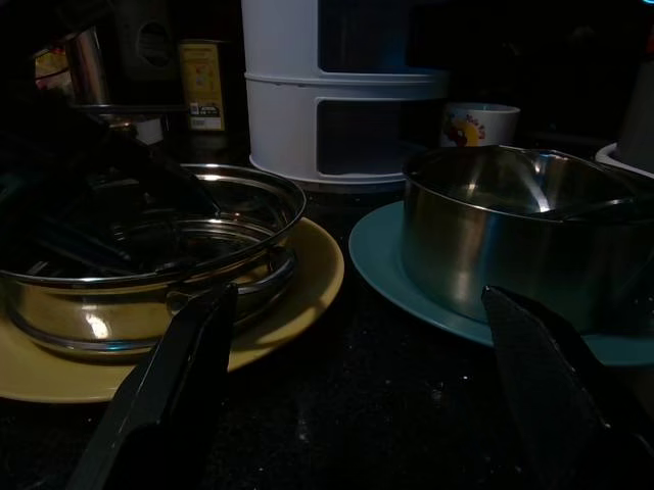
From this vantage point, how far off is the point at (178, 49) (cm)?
Roughly 66.1cm.

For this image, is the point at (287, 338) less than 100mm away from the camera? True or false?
false

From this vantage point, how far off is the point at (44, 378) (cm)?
Depth: 17.2cm.

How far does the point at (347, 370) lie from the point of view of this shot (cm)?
It's 20.1cm away.

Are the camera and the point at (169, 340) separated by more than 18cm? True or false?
false

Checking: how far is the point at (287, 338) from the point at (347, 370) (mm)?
~34mm

